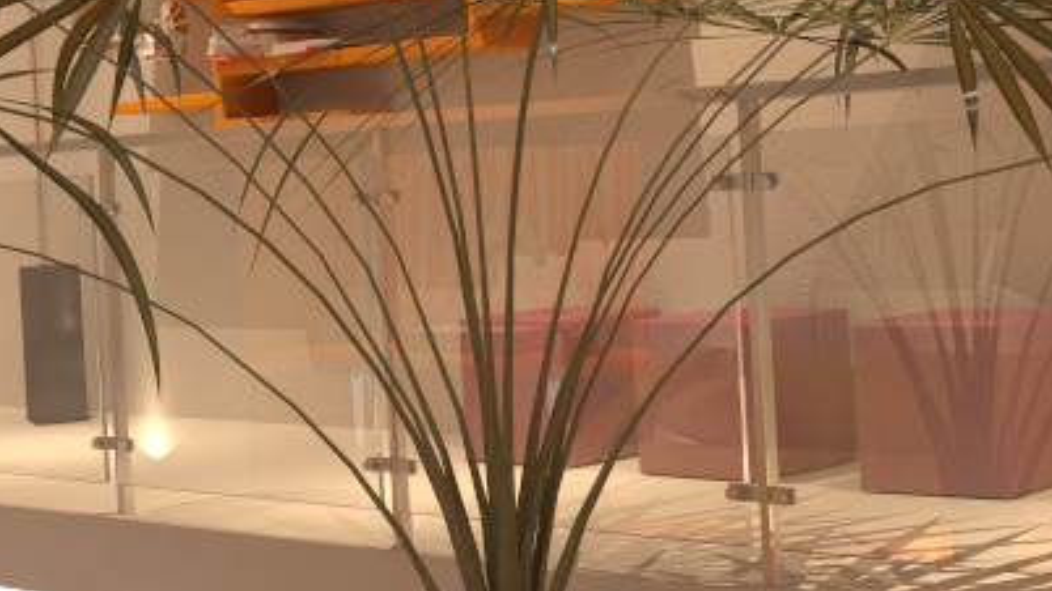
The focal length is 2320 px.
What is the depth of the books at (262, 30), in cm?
709.5
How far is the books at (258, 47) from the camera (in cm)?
709.8
